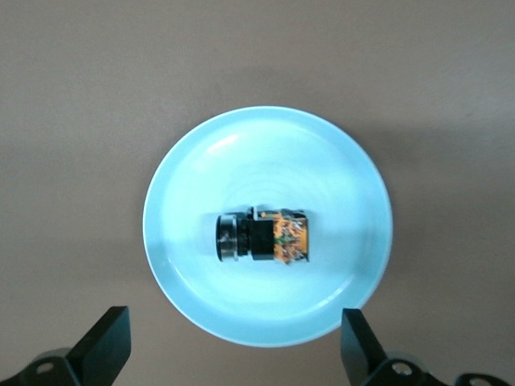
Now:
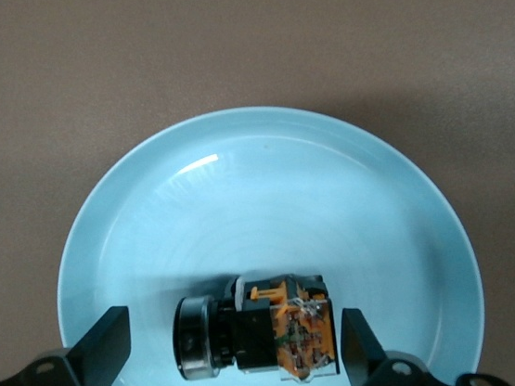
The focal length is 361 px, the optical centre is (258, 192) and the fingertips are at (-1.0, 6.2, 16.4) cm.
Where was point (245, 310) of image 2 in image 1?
[259, 220]
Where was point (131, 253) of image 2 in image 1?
[188, 188]
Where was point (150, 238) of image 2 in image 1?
[201, 179]
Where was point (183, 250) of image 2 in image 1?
[220, 188]
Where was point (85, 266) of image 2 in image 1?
[161, 194]
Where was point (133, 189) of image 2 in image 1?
[195, 148]
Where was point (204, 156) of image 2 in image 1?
[239, 132]
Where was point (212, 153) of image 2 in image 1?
[245, 131]
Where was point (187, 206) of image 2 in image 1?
[226, 161]
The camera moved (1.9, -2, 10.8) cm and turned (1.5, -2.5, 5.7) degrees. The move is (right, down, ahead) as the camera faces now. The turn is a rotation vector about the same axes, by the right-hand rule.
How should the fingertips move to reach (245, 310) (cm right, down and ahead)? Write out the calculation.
Same point in image 1: (259, 220)
Lens distortion: small
With the camera's turn undone = (259, 220) rotated by (-1.5, 2.5, -5.7) degrees = (278, 229)
Shift in y = 229 - 310 = -81 px
Pixels from centre = 229 - 192 = 37 px
Depth = (focal length × move down - pixels from centre × move ahead) / shift = (361 × (-2) - 37 × 10.8) / (-81) = (-722 - 399.6) / (-81) = -1121.6 / (-81) = 13.8 cm
Right of the camera = (x - centre x) × depth / focal length = (245 - 258) × 13.8 / 361 = -0.5 cm
Down from the camera = (y - centre y) × depth / focal length = (310 - 192) × 13.8 / 361 = 4.5 cm
From the fingertips = (right, down, depth) - fingertips = (-0.5, 4.5, 13.8) - (-1.0, 6.2, 16.4) = (0.5, -1.7, -2.6) cm
Would the fingertips close on that exact spot? no
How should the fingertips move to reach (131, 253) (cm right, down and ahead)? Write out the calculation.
Same point in image 1: (188, 188)
Lens distortion: small
With the camera's turn undone = (188, 188) rotated by (-1.5, 2.5, -5.7) degrees = (205, 204)
Shift in x = 205 - 131 = 74 px
Pixels from centre = 205 - 258 = -53 px
Depth = (focal length × move right - pixels from centre × move ahead) / shift = (361 × 1.9 - (-53) × 10.8) / 74 = (685.9 - (-572.4)) / 74 = 1258.3 / 74 = 17.0 cm
Right of the camera = (x - centre x) × depth / focal length = (131 - 258) × 17.0 / 361 = -6.0 cm
Down from the camera = (y - centre y) × depth / focal length = (253 - 192) × 17.0 / 361 = 2.9 cm
From the fingertips = (right, down, depth) - fingertips = (-6.0, 2.9, 17.0) - (-1.0, 6.2, 16.4) = (-5.0, -3.3, 0.6) cm
Would the fingertips close on that exact spot? no
